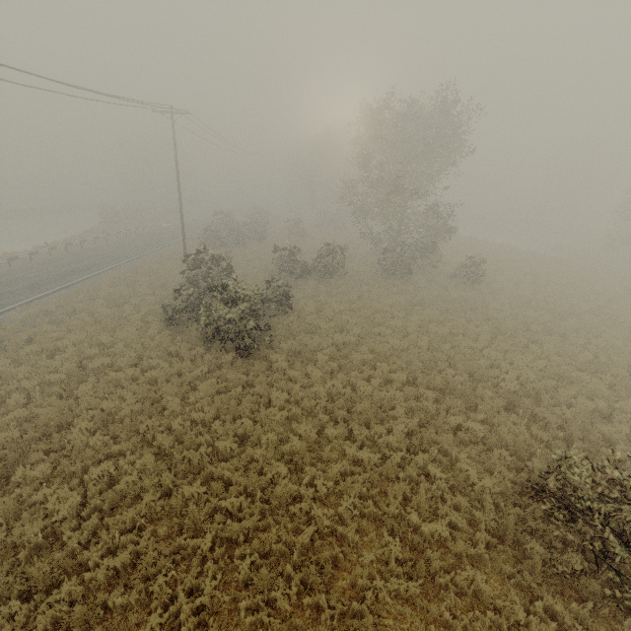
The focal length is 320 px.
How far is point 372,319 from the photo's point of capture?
61.0 feet

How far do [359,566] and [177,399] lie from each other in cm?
743

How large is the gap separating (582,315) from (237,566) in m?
22.9

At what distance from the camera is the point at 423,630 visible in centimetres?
559

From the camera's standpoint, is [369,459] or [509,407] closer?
[369,459]

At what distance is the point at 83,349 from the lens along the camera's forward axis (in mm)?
14141

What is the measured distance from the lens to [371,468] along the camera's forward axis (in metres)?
8.96

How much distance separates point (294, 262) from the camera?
24.6m

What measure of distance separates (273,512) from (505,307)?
19.2 m

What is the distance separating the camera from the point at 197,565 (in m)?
6.60

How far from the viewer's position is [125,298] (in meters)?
19.2

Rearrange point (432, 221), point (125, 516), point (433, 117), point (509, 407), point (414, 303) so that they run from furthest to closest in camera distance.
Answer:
point (432, 221)
point (433, 117)
point (414, 303)
point (509, 407)
point (125, 516)

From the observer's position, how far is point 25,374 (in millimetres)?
12219

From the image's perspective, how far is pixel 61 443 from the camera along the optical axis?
363 inches

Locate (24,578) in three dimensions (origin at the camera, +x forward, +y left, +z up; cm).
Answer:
(633, 584, -527)

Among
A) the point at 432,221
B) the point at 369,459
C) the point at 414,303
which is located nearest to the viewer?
the point at 369,459

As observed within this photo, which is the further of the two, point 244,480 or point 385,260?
point 385,260

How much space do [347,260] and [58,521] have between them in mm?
26462

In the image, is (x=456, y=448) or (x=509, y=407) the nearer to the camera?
(x=456, y=448)
